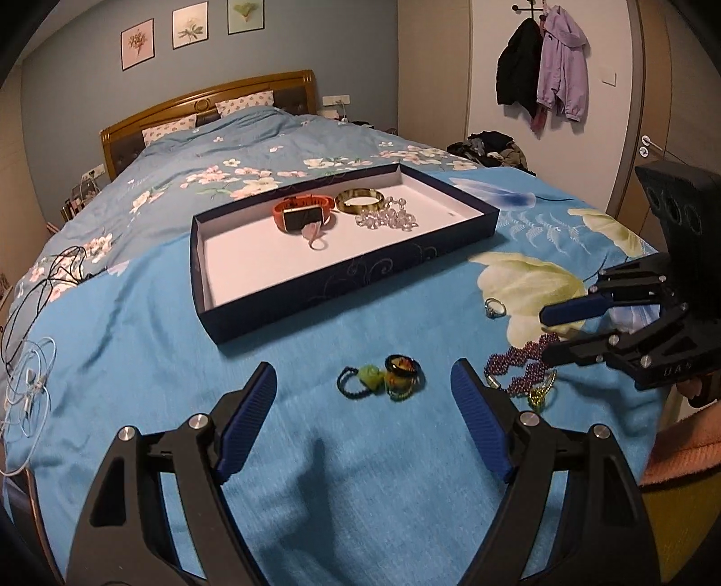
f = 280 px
Does the spot at column 191, row 167 appear deeper in the image than the spot at column 424, row 241?
Yes.
Along the optical axis, what's the offset from the spot at column 586, row 280 to the spot at column 255, row 154? Reply in plain English.
It's 0.691 m deeper.
The navy tray at pixel column 253, row 316 closer than 0.1 m to the lens?
No.
Need depth of the spot at column 403, row 334 from the camera. Reply in plain English.
It's about 0.185 m away.
Which of these is closer to the viewer: the spot at column 531, row 183 or the spot at column 416, row 341? Reply in plain English.
the spot at column 416, row 341
Can you measure the navy tray at pixel column 253, row 316 to the spot at column 416, row 341? Reply in plain English.
Roughly 0.113 m in a straight line.
